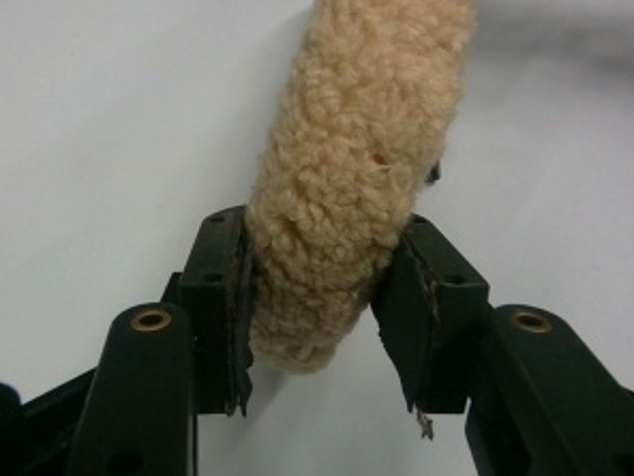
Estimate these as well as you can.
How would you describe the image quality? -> Slightly soft and low resolution
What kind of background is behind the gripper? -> A plain white surface
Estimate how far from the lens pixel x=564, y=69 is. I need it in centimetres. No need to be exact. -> Around 30 centimetres.
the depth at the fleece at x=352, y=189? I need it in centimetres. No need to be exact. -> Around 9 centimetres.
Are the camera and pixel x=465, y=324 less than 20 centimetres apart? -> Yes.
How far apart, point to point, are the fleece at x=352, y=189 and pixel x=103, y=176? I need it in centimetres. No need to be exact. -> Around 17 centimetres.
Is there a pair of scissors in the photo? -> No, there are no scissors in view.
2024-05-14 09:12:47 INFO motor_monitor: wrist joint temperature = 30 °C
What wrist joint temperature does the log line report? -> The log line reports a wrist joint temperature of 30 °C.
